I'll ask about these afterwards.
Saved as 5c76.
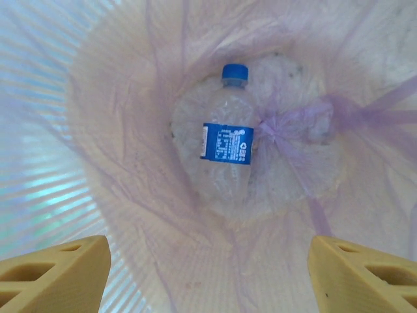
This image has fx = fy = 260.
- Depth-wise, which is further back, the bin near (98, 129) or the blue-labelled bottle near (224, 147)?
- Probably the blue-labelled bottle.
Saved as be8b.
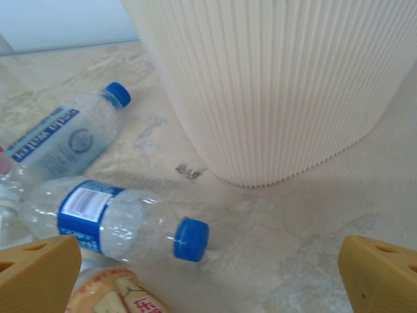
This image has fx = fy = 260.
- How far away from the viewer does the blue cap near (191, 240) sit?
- About 18.4 centimetres from the camera.
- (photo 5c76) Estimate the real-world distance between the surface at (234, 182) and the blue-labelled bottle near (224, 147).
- Best guess: 6.1 centimetres.
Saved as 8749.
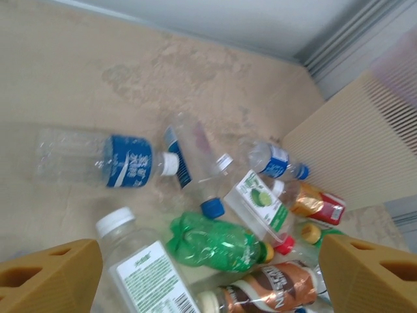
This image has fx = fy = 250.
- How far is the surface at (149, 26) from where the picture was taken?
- Looks like 52.0 centimetres.
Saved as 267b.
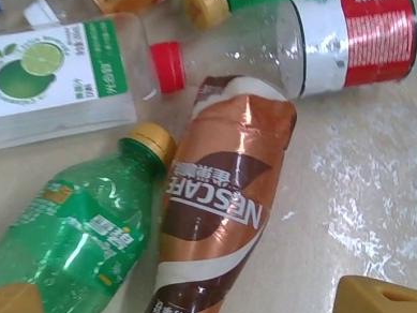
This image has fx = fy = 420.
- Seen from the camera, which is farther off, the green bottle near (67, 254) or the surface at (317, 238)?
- It's the surface at (317, 238).
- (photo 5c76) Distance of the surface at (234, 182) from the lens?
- I'd say 32.6 centimetres.
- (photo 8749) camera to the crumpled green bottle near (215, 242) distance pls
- Looks like 29.4 centimetres.
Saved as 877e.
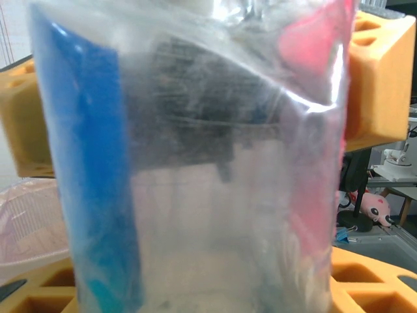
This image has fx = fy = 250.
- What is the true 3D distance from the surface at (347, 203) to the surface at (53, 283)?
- Straight line: 105.9 centimetres.
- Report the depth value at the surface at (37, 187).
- Looks like 50.1 centimetres.
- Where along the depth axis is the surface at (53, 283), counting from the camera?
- Estimated at 6.3 centimetres.
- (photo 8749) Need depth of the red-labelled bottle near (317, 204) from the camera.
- Maybe 42.9 centimetres.
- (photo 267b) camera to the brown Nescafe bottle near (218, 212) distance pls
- Approximately 19.9 centimetres.
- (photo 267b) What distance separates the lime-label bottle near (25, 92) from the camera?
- Around 22.2 centimetres.
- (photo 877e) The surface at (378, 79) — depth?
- The surface at (378, 79) sits about 5.2 centimetres away.
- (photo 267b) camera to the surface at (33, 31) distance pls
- Looks like 23.6 centimetres.
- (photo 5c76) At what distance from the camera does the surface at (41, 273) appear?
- The camera is 7.3 centimetres from the surface at (41, 273).
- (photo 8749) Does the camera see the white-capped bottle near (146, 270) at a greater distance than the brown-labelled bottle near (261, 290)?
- no
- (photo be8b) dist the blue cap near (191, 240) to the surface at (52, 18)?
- It's about 60.5 centimetres.
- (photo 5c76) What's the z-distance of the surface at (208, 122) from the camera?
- It's 29.6 centimetres away.
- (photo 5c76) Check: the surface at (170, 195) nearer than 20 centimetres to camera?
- no
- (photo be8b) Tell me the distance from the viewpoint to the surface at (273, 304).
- About 18.5 centimetres from the camera.
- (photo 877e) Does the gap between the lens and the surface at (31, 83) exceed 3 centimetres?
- yes
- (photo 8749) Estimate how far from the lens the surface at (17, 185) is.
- 27.3 centimetres from the camera.
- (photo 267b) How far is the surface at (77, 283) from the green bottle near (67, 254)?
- 1.3 centimetres or so.
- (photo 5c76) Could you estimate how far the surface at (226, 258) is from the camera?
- Roughly 24.7 centimetres.
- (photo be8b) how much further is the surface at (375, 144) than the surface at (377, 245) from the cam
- By about 16.6 centimetres.
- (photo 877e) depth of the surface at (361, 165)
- Approximately 42.9 centimetres.
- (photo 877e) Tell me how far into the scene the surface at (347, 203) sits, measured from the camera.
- That's 94.4 centimetres.
